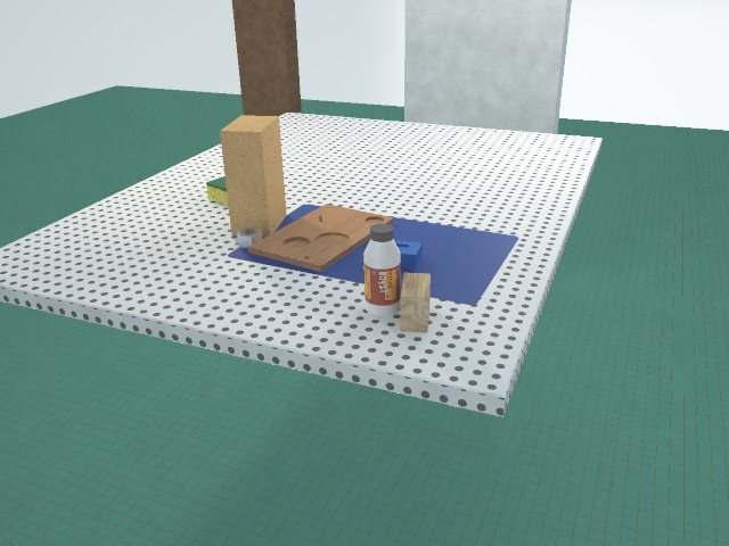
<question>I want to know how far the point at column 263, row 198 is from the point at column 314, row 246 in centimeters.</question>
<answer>11.9</answer>
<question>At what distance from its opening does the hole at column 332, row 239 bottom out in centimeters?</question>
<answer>0.5</answer>
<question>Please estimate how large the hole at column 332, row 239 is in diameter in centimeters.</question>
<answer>5.5</answer>
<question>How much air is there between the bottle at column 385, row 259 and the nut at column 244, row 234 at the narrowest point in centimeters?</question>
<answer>26.1</answer>
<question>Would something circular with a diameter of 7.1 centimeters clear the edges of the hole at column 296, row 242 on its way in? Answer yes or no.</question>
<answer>no</answer>
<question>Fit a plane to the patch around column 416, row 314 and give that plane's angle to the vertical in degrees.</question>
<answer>0</answer>
